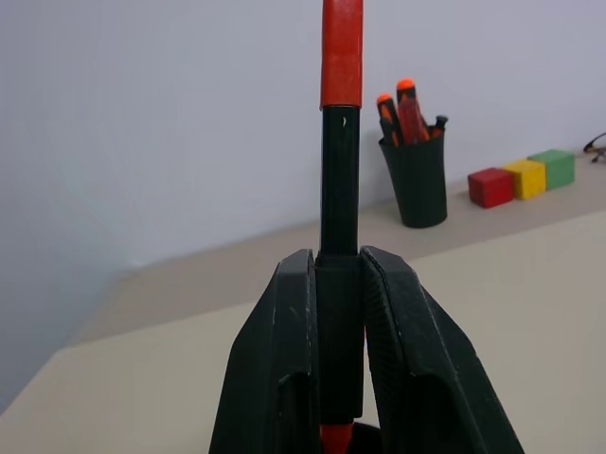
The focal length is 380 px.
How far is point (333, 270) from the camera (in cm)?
9.4
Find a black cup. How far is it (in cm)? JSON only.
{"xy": [419, 177], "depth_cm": 46.2}
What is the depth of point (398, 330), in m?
0.065
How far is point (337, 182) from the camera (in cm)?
9.7
